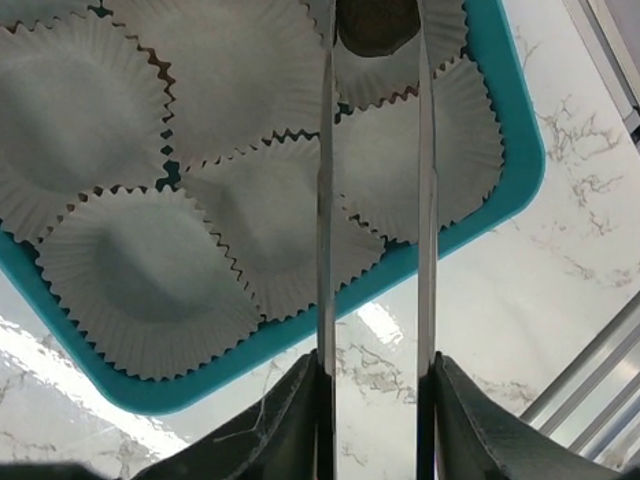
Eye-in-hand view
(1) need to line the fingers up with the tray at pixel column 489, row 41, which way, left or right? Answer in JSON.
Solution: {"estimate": "right"}
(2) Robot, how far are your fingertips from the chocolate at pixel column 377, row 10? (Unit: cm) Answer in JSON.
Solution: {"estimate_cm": 12.3}
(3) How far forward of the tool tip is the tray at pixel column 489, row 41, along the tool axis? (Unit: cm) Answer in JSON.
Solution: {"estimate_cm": 12.5}
